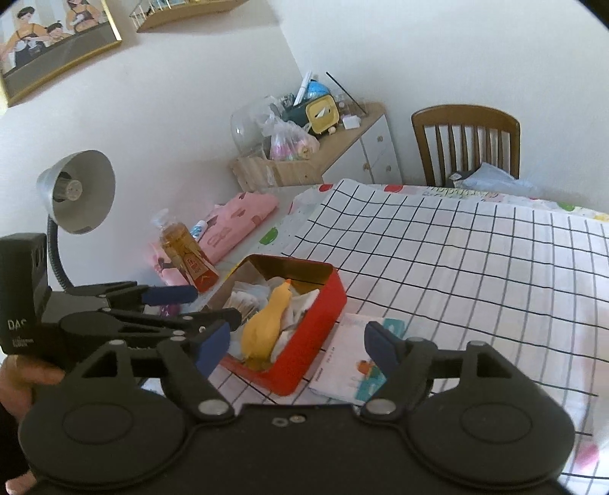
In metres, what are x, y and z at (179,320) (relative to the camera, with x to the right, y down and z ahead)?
(-0.077, 0.040, 0.172)

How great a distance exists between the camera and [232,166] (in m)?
0.92

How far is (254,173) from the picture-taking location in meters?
0.86

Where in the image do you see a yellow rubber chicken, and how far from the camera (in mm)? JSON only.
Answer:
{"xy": [267, 327], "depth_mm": 335}

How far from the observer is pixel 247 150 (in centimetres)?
83.8

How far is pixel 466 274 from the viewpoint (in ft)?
1.17

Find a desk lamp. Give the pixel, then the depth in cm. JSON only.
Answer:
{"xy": [76, 190], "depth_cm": 36.0}

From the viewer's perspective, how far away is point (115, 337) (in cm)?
13.2

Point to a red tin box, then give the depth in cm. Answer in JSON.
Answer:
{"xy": [315, 338], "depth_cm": 35.9}

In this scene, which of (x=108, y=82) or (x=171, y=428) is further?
(x=108, y=82)

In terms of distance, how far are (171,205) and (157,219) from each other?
348 millimetres

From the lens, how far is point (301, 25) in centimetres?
94.1

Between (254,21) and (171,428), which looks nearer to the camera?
(171,428)

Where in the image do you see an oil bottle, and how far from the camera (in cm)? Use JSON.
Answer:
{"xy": [186, 255], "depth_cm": 52.9}

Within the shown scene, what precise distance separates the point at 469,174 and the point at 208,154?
949 millimetres

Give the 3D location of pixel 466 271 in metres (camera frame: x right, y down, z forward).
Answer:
(0.245, 0.017, 0.361)

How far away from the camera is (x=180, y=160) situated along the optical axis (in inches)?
31.63

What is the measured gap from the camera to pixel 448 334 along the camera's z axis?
0.31 meters

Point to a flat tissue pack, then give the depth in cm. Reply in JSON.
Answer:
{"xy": [354, 362], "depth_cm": 31.0}

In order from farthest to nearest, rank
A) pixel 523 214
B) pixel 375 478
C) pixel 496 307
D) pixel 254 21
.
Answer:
pixel 254 21 > pixel 523 214 > pixel 496 307 > pixel 375 478

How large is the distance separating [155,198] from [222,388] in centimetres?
62.6

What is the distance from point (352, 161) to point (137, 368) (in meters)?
0.91
